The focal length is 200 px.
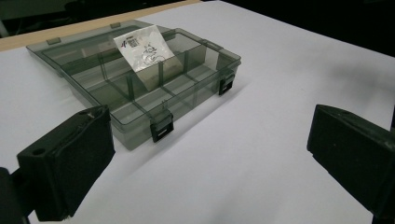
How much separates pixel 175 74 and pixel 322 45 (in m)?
0.371

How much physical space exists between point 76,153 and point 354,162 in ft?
0.305

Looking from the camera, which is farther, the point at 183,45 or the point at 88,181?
the point at 183,45

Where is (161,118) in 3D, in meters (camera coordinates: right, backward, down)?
(-0.036, -0.205, 0.007)

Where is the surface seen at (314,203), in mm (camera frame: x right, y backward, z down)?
(109, -188, 86)

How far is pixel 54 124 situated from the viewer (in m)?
0.221

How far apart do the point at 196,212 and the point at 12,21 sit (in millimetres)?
1702

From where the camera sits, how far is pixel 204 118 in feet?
0.828

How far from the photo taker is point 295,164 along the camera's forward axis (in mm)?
217

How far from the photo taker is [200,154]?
0.702ft

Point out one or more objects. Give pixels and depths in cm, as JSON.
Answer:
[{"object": "box", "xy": [140, 88], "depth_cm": 25.9}]

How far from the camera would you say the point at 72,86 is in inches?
8.78

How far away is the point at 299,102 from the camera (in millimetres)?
296

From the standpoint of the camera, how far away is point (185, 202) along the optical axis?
0.176 m

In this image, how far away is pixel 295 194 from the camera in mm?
193

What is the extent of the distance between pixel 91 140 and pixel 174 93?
213 millimetres

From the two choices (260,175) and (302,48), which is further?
(302,48)

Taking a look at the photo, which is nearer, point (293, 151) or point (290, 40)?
point (293, 151)
